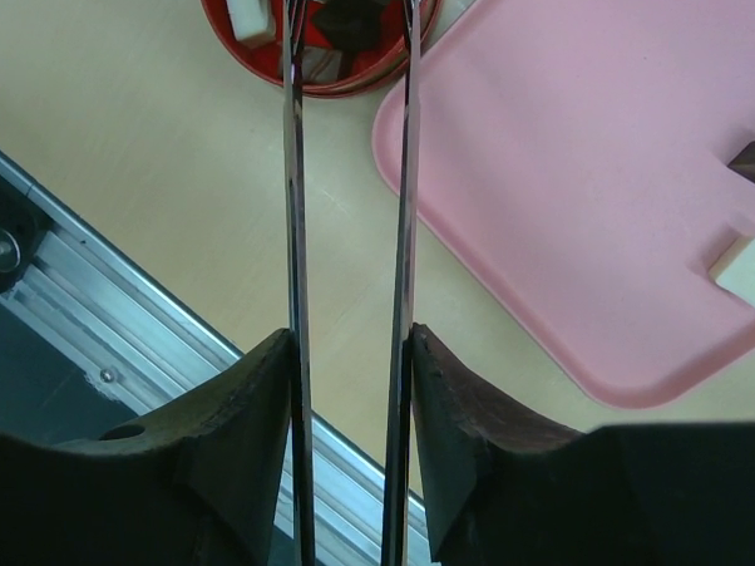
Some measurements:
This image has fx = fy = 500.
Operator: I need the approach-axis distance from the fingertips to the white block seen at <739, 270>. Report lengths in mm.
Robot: 66 millimetres
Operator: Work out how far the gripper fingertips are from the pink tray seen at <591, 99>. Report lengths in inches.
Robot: 6.8 inches
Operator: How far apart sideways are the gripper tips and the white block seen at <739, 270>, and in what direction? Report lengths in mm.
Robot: 178 millimetres right
